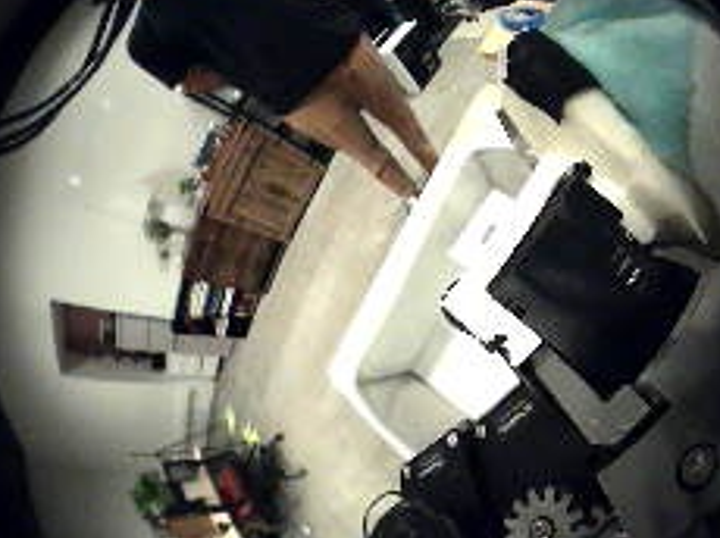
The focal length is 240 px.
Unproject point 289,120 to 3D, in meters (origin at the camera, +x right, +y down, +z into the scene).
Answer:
(-0.241, -0.497, 0.704)

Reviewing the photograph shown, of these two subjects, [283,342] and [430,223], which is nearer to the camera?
[430,223]

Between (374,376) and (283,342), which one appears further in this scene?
(283,342)

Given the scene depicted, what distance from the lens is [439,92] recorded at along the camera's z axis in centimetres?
150.5

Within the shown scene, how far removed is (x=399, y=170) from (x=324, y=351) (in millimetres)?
1259

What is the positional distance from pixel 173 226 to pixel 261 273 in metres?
0.914

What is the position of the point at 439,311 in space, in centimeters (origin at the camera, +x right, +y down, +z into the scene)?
(12.1, 6.3, 34.0)

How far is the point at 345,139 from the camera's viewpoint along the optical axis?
0.828m

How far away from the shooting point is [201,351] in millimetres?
2293

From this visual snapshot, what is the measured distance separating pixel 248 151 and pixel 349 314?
143.3cm

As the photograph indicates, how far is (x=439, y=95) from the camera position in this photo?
1494mm

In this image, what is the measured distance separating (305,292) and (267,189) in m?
0.903

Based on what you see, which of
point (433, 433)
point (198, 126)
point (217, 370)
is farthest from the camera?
point (217, 370)

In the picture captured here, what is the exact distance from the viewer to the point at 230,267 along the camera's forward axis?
6.441 feet

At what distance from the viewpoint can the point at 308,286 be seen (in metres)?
1.869

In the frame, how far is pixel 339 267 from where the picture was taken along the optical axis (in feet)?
5.515

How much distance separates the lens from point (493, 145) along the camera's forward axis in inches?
8.61

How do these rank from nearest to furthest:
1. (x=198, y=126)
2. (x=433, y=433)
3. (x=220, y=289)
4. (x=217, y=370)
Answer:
(x=433, y=433) < (x=198, y=126) < (x=220, y=289) < (x=217, y=370)

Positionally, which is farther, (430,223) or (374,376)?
(374,376)

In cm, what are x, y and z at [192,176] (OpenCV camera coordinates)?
(-146.3, -82.0, 174.6)

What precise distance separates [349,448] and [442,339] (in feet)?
4.591

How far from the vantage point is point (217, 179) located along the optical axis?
1.567m

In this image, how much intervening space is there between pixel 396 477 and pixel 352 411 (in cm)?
48.1
